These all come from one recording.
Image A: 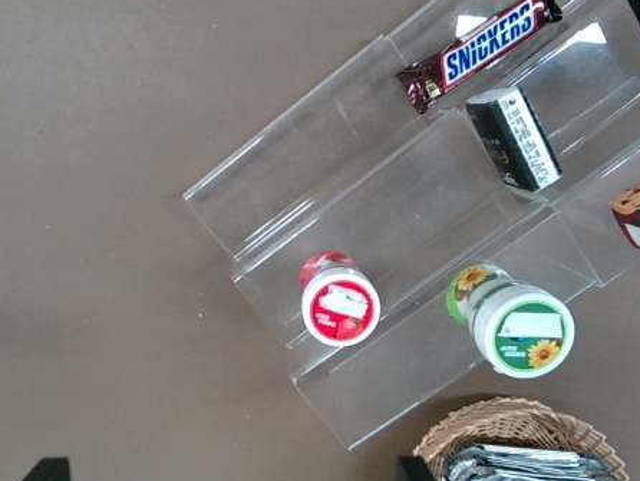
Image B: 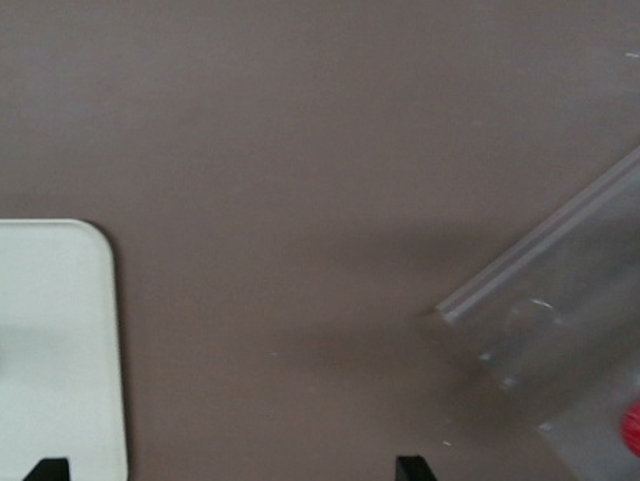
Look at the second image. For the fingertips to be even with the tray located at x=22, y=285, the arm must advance 33 centimetres.
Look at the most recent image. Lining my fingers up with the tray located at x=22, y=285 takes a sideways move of 21 centimetres left.
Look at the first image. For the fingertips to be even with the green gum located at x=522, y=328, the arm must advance 17 centimetres.
